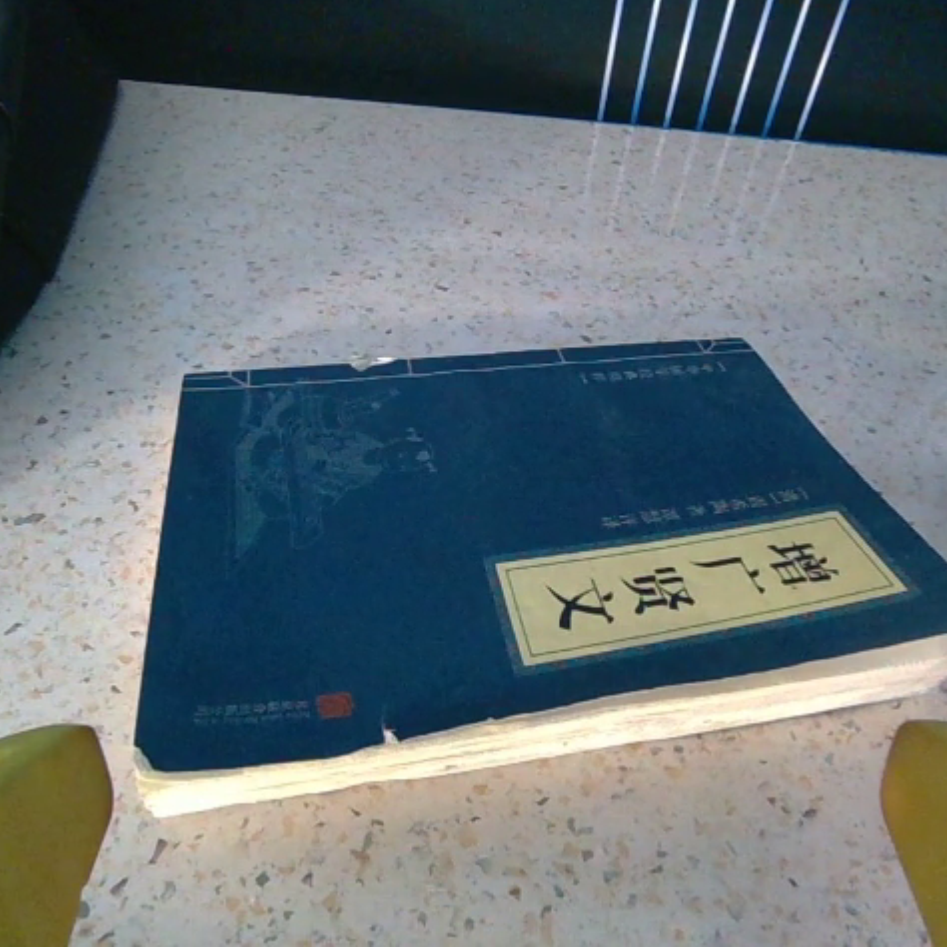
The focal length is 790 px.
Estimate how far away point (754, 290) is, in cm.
30.7
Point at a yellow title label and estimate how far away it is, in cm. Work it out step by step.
Pixel: (540, 568)
Endpoints: (507, 615), (880, 558)
Size in the image = sqrt((880 - 507)**2 + (615 - 558)**2) = 377 px
Physical size ~ 9.4 cm
Distance = focal length * physical size / size in the image = 790 * 9.4 / 377 = 19.7 cm
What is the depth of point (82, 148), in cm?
32.7
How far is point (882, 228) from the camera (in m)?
0.349
